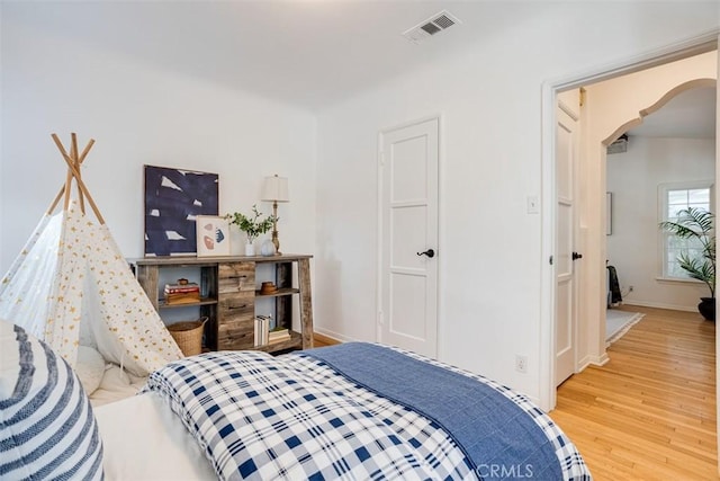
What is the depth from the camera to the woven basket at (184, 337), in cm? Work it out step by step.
Edge pixels: (167, 327), (204, 327)
Physical size parallel to the image plane ≈ 27.9 cm
Size in pixels = 204 - 167 = 37 px
Focal length ≈ 350 px
Distance from the camera = focal length * physical size / size in pixels = 350 * 27.9 / 37 = 263.9 cm
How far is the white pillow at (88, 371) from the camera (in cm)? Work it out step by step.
Edge pixels: (94, 349), (88, 396)
Physical size parallel to the image plane ≈ 25.1 cm
Size in pixels = sqrt((94 - 88)^2 + (396 - 349)^2) = 47 px
Distance from the camera = focal length * physical size / size in pixels = 350 * 25.1 / 47 = 186.9 cm
